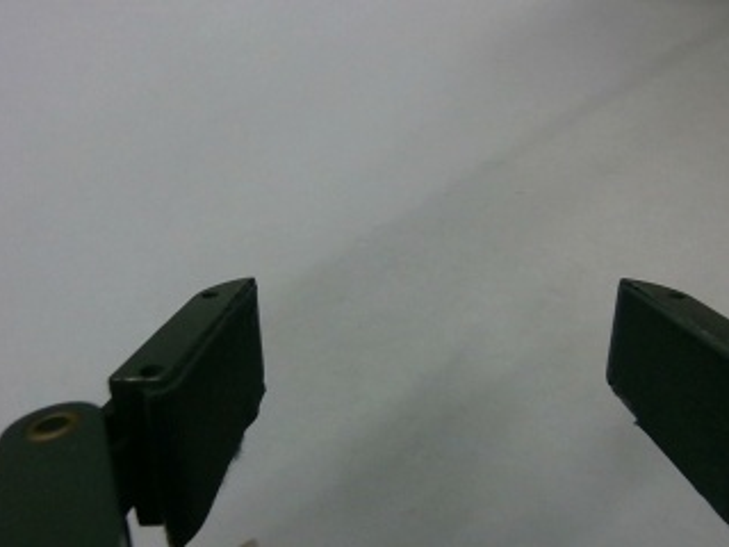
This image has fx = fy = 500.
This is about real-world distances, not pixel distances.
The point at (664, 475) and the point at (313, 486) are 8.9 cm apart.
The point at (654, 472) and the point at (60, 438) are 12.6 cm apart.
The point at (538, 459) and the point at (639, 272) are 6.5 cm apart.
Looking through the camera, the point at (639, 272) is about 14.4 cm away.
